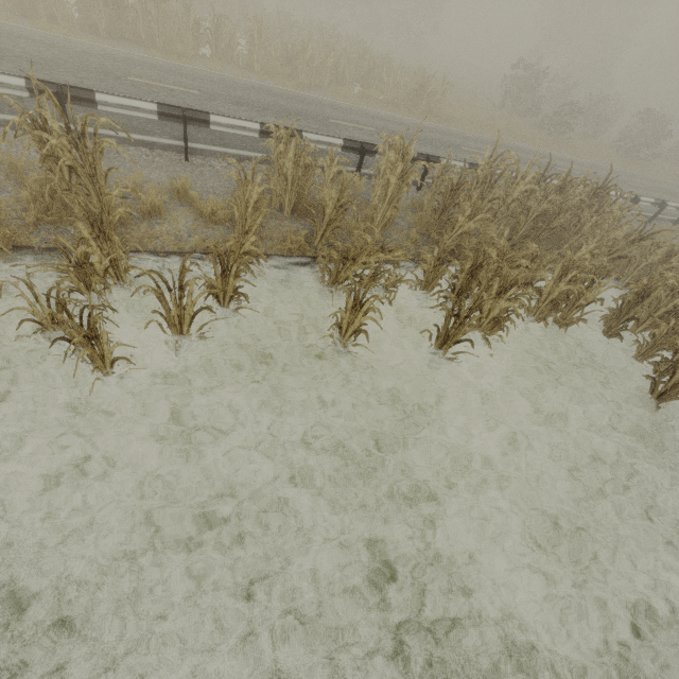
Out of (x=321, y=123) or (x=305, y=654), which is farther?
(x=321, y=123)

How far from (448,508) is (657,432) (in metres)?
4.53

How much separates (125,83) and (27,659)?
11419 mm

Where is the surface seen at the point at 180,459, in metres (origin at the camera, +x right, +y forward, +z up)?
(-1.83, 3.92, -1.39)

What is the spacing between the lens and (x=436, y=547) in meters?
3.99

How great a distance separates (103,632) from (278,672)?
151 centimetres

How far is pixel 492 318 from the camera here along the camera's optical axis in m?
5.86

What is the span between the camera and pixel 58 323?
160 inches

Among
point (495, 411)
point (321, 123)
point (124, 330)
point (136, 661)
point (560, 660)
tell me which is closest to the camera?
point (136, 661)

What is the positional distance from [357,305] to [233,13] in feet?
85.8

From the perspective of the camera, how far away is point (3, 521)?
3.15 meters

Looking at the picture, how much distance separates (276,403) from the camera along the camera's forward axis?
4.75 meters

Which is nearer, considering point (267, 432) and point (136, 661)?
point (136, 661)

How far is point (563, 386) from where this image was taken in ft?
21.0

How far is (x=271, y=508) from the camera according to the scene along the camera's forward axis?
381 centimetres

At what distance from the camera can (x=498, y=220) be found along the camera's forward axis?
346 inches

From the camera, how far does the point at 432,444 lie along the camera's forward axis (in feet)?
16.3

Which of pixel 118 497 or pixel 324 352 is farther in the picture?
pixel 324 352

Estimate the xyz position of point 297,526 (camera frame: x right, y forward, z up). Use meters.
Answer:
(-0.46, 3.76, -2.07)

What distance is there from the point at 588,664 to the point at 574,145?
29.2 metres

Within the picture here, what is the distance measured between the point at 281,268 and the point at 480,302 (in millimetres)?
3430

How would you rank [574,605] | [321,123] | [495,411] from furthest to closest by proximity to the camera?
[321,123], [495,411], [574,605]

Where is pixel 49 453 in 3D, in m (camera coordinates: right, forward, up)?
(-3.09, 3.62, -1.22)
